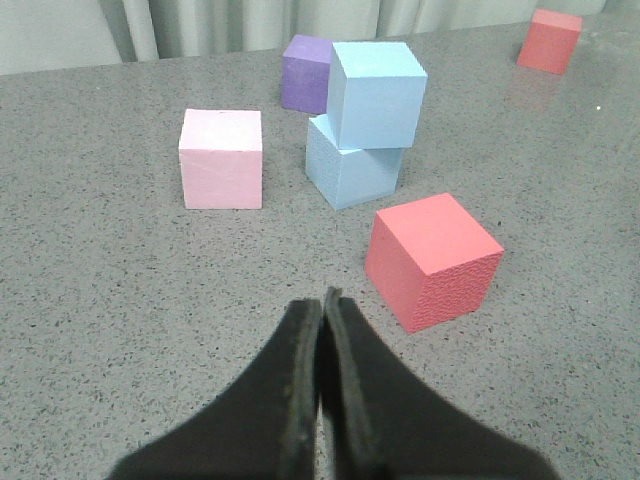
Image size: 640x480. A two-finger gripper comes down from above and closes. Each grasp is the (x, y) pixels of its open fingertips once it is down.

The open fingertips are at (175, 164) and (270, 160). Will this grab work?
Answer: Yes

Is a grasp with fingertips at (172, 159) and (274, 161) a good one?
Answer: Yes

